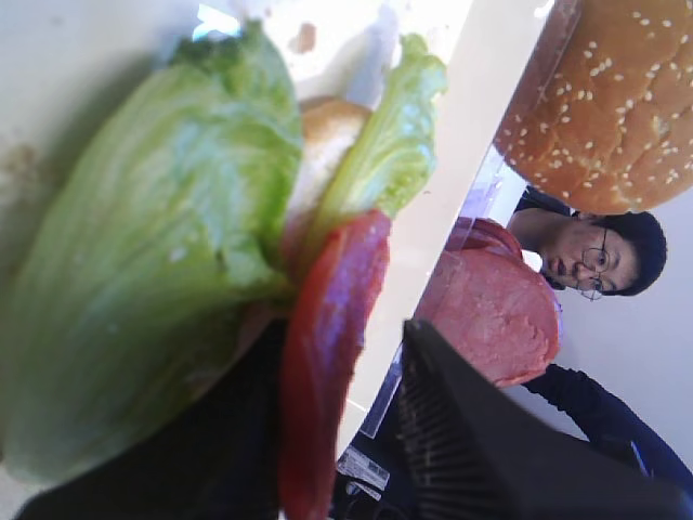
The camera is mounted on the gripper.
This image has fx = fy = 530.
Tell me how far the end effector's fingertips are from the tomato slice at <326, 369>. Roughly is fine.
About 2 cm.

